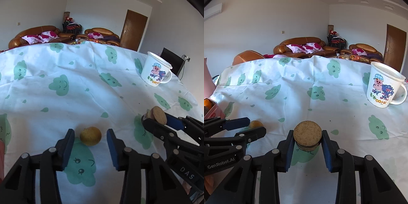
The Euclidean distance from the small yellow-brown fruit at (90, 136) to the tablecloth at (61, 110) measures 69 millimetres.
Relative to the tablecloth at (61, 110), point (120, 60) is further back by 161 millimetres.
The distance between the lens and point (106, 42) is 2680 millimetres.
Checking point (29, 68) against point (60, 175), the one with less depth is point (60, 175).
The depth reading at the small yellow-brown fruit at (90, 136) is 107 millimetres.
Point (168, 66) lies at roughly 229 millimetres from the camera.
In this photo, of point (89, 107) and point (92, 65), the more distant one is point (92, 65).
